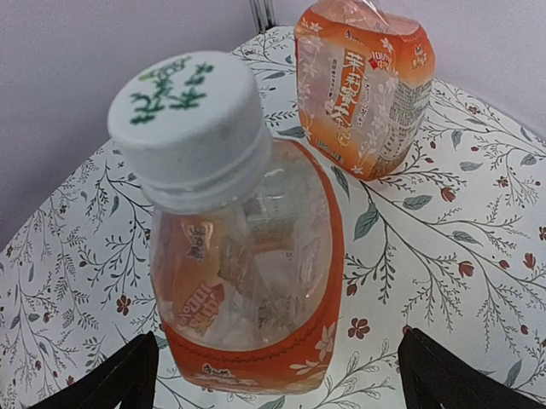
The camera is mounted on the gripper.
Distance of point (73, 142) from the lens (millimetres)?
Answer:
The range from the camera to point (73, 142) is 373 millimetres.
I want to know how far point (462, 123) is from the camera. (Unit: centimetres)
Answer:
The distance between the lens and point (462, 123) is 28.4 centimetres.
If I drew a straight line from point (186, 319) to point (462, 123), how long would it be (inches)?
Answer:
The Euclidean distance from point (186, 319) to point (462, 123) measures 13.7 inches.
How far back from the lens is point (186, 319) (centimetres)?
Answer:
Seen from the camera, point (186, 319) lies at a depth of 7.4 centimetres.
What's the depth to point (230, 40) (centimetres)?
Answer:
The camera sees point (230, 40) at a depth of 49.0 centimetres.
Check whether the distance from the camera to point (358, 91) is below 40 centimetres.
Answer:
Yes.
